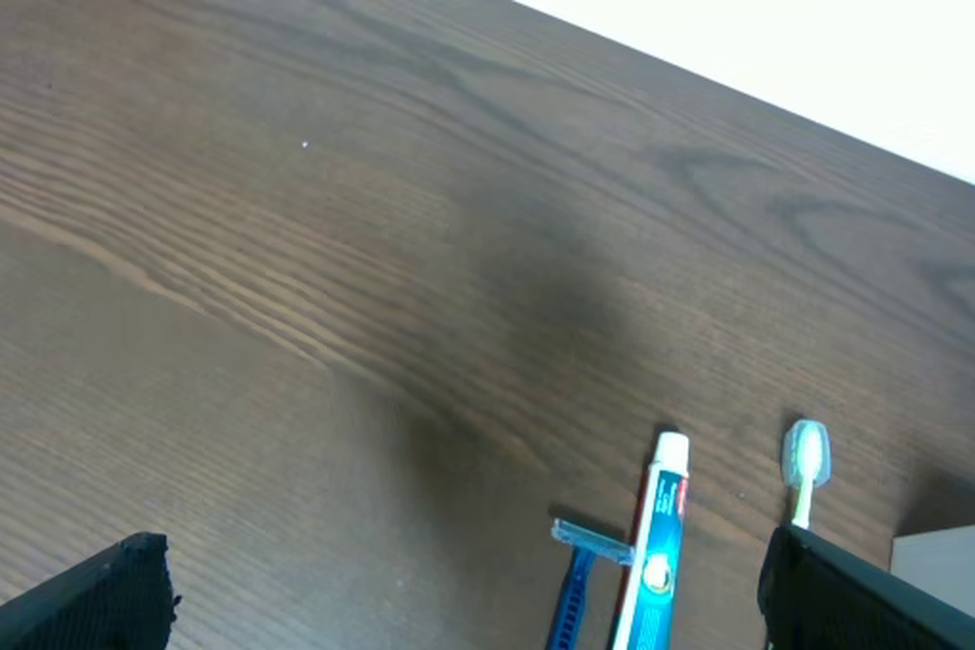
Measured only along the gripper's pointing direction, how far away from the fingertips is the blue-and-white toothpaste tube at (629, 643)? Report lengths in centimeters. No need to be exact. 14 centimeters
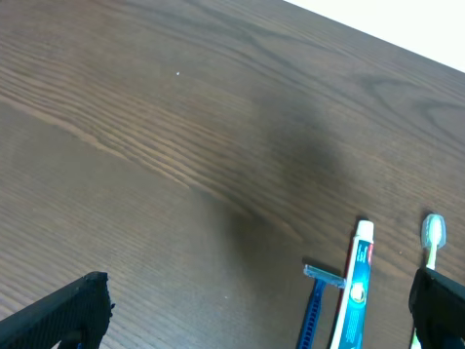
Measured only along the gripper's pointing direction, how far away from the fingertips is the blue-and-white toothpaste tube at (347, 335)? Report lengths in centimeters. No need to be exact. 13 centimeters
